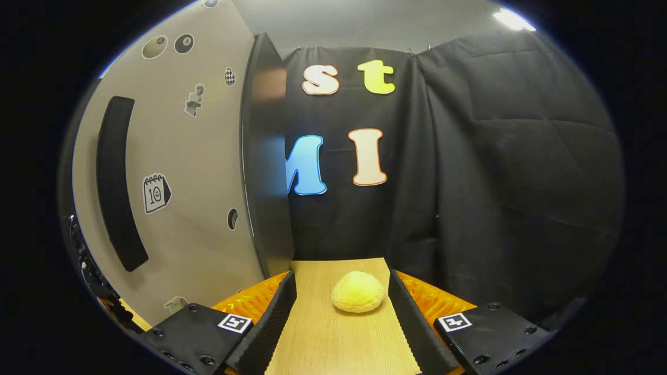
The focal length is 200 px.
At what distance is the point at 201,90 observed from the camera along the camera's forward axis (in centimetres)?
19.7

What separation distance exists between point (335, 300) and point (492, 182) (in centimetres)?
70.4

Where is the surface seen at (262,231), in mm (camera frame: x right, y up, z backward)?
(-160, -110, -393)

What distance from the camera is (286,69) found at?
80.8 centimetres

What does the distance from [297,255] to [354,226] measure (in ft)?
1.103

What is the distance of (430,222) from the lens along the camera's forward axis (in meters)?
0.781

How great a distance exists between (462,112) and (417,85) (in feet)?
1.183

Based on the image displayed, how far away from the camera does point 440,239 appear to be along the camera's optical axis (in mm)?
699

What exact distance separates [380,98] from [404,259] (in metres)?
0.958

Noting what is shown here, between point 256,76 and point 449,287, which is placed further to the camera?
point 449,287

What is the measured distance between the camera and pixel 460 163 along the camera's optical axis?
634 millimetres

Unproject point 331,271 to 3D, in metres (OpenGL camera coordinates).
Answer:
(-0.012, -0.381, -0.683)

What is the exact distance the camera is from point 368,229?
894mm

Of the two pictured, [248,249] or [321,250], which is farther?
[321,250]

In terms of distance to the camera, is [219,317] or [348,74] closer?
[219,317]

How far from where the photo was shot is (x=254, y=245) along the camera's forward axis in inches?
14.43

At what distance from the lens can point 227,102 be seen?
274 millimetres

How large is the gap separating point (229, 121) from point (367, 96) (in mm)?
756

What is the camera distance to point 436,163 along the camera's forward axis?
74.7cm

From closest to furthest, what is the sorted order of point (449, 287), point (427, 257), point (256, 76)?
point (256, 76)
point (449, 287)
point (427, 257)

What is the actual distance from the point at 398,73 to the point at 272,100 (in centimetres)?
78.9

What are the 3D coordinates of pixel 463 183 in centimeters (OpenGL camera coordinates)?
(52.2, 2.6, -62.5)

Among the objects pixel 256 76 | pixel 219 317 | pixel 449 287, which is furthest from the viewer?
pixel 449 287
